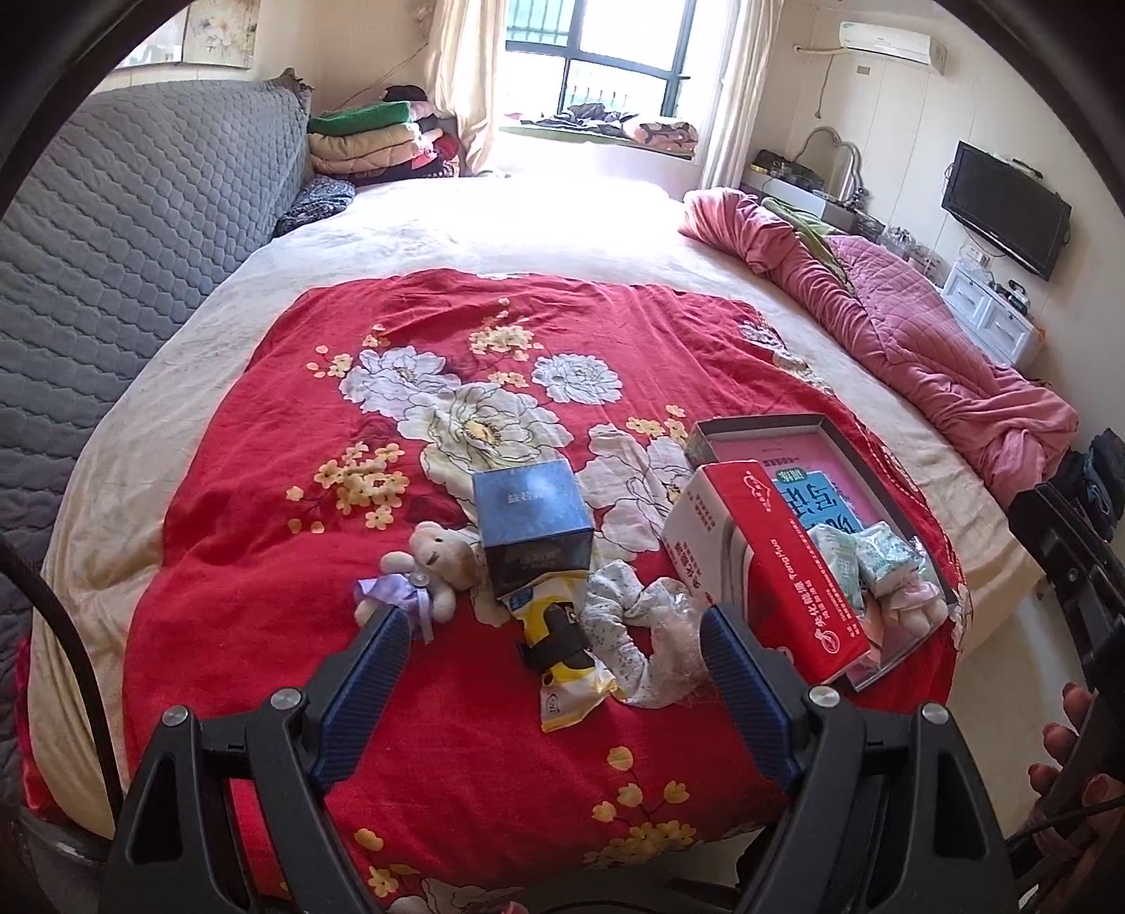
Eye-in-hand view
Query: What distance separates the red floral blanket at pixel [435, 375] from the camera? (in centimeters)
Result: Around 48.9 centimeters.
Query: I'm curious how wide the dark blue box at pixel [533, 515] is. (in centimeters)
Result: Something like 7.4 centimeters.
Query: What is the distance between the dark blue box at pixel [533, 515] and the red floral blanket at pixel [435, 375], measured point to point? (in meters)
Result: I get 0.283 meters.
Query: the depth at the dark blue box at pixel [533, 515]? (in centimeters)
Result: It's about 29.1 centimeters away.
